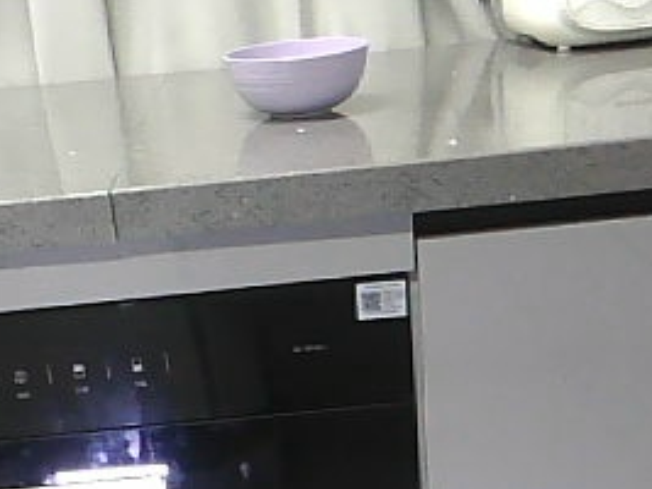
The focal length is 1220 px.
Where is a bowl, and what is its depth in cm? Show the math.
Pixel: (286, 77)
Edges: (230, 77), (360, 77)
Apparent span = 360 − 230 = 130 px
Actual span ≈ 11.5 cm
Depth = focal length × actual span ÷ apparent span = 1220 × 11.5 ÷ 130 = 107.9 cm
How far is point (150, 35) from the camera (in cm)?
148.9
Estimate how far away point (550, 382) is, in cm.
98.1
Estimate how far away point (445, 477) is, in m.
1.02
